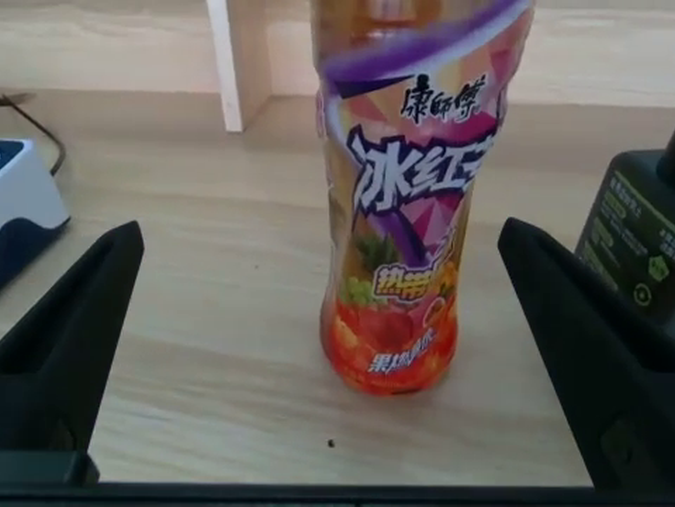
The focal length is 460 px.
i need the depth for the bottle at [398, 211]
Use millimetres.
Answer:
150 mm.
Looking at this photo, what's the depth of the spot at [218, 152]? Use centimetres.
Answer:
41.4 cm.
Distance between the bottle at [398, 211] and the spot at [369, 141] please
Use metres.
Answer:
0.027 m.
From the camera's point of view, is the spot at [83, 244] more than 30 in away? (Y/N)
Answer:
N.
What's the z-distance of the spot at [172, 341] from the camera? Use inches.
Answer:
9.7 in.
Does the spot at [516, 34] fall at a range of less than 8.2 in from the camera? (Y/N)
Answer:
Y.
